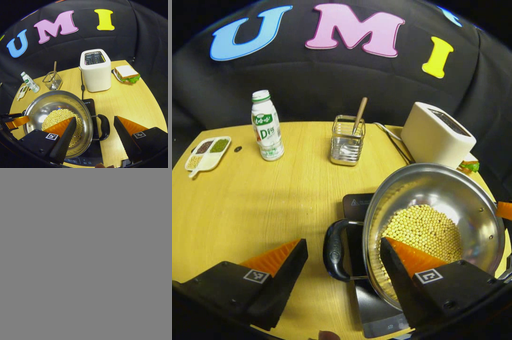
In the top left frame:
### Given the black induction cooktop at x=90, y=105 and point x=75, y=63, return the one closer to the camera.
That would be the black induction cooktop at x=90, y=105.

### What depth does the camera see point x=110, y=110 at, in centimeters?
It's roughly 28.2 centimeters from the lens.

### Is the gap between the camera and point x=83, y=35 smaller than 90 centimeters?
yes

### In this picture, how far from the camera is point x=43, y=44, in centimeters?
The camera is 55.1 centimeters from point x=43, y=44.

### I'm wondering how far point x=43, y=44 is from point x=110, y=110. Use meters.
approx 0.795 meters

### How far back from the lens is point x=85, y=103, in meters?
0.292 meters, roughly.

